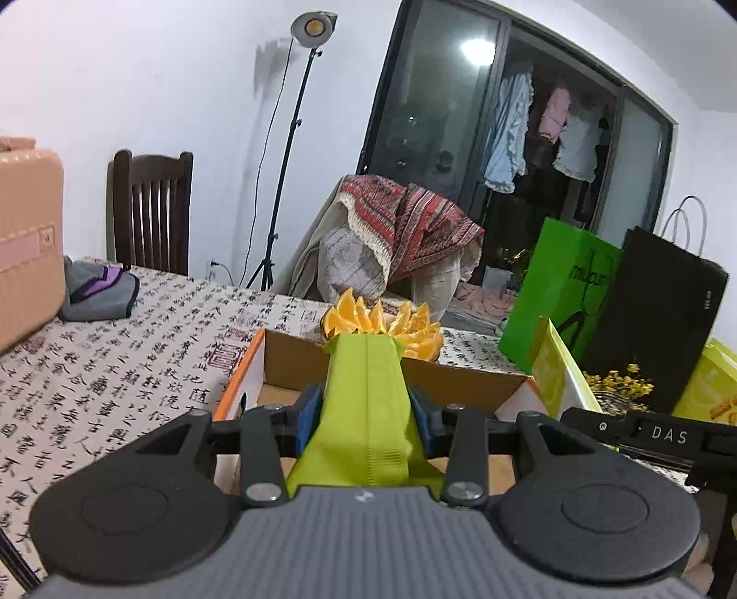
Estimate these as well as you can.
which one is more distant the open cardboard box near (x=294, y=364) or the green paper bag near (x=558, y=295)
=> The green paper bag
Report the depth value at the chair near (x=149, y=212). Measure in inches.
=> Approximately 30.0 in
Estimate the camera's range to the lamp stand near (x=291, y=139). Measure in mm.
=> Approximately 1440 mm
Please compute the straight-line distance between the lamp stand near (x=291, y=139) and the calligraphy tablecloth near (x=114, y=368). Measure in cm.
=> Approximately 141.2 cm
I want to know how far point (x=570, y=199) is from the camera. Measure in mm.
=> Approximately 2764 mm
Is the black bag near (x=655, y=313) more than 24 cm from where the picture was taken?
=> Yes
